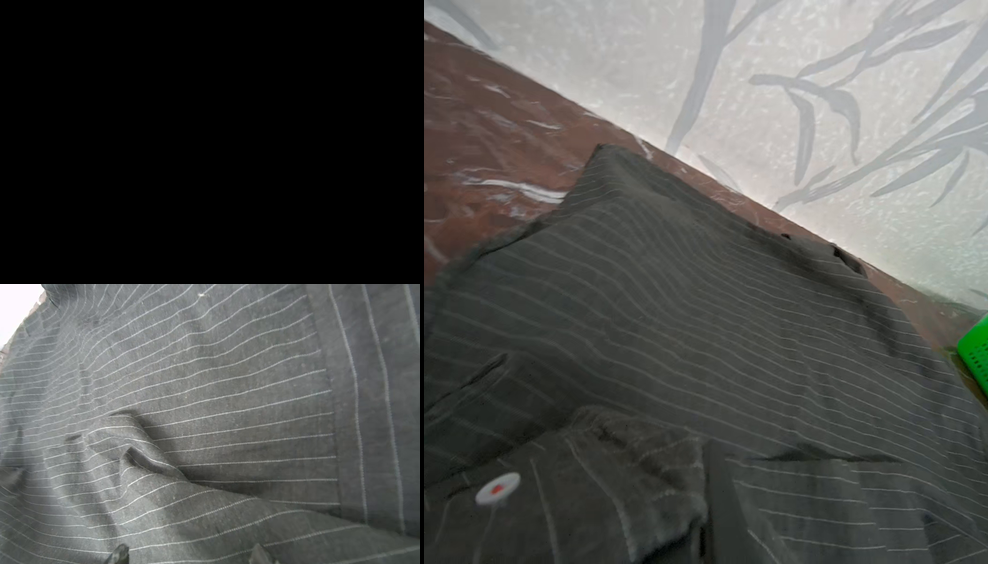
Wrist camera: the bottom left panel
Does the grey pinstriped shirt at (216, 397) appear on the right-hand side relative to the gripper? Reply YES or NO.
YES
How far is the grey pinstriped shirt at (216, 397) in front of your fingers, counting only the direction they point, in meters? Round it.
0.08 m
